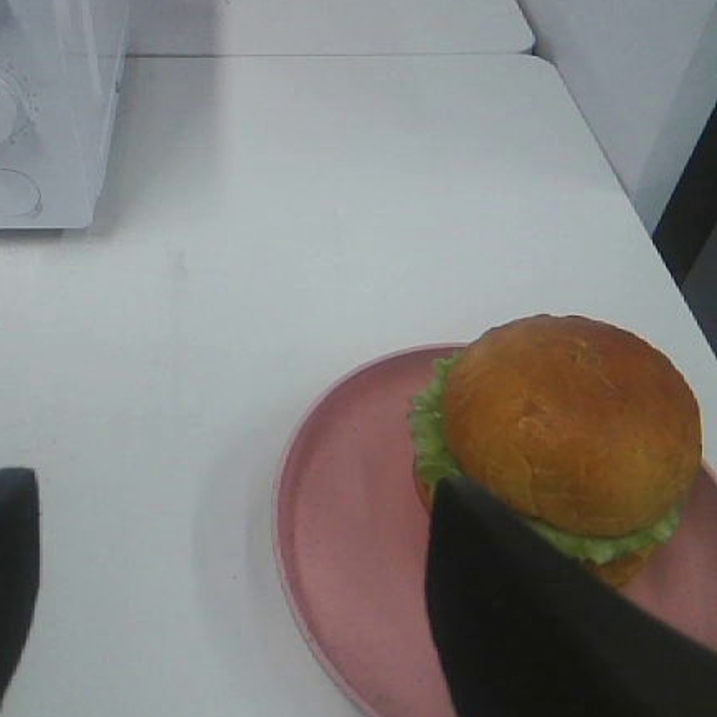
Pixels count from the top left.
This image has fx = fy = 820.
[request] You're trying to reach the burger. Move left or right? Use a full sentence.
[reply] Relative to the gripper, the burger is on the right.
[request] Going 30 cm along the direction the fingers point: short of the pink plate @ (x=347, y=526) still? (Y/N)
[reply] N
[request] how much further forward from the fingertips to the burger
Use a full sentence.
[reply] Only counting the approach direction, the burger is forward of the fingertip plane by 16.5 cm.
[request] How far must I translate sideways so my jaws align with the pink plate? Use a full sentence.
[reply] The lateral shift required before the jaws line up with the pink plate is 5.0 cm to the right.
